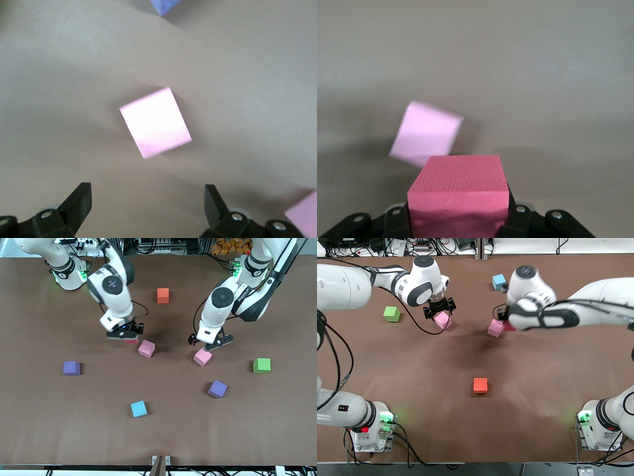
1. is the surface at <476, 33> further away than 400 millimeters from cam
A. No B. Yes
A.
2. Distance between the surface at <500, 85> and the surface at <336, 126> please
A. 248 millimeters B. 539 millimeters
A.
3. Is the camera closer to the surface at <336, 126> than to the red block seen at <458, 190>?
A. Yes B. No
B.
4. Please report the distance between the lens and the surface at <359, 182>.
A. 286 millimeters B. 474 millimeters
A.
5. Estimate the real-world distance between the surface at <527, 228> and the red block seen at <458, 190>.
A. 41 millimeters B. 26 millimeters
A.
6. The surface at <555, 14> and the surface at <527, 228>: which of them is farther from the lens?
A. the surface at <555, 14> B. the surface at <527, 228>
A.
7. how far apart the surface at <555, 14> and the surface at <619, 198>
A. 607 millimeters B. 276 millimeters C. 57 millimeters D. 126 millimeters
B.
